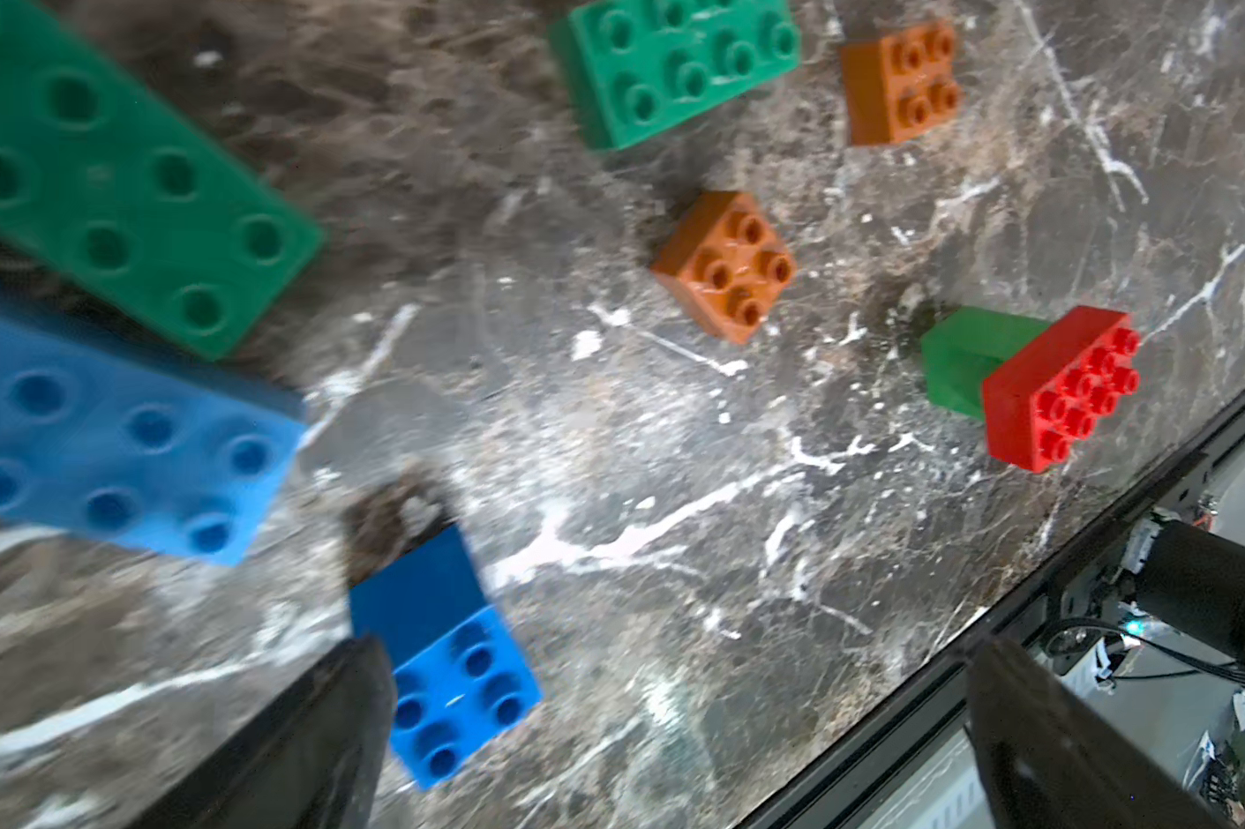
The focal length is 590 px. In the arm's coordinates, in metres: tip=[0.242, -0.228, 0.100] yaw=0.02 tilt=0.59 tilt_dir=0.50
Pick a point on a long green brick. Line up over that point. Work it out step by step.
Long green brick: at (63, 146)
Where the gripper would land: (512, 460)
Error right in the picture ≈ -0.077 m
Error up in the picture ≈ 0.078 m
Picture right, in the arm's axes = (cos(yaw), sin(yaw)) = (cos(0.02), sin(0.02)) = (1.000, 0.020)
Picture up, in the arm's axes = (-sin(yaw), cos(yaw)) = (-0.020, 1.000)
Move = error right × picture right + error up × picture up = -0.077 × (1.000, 0.020) + 0.078 × (-0.020, 1.000) = (-0.079, 0.076) m
Goal = tip + move = (0.242, -0.228) + (-0.079, 0.076) = (0.163, -0.152) m
Distance to move = √((-0.079)² + 0.076²) = 0.110 m
Lined up before moving (within 0.02 m)? 0.110 ≥ 0.02, so no
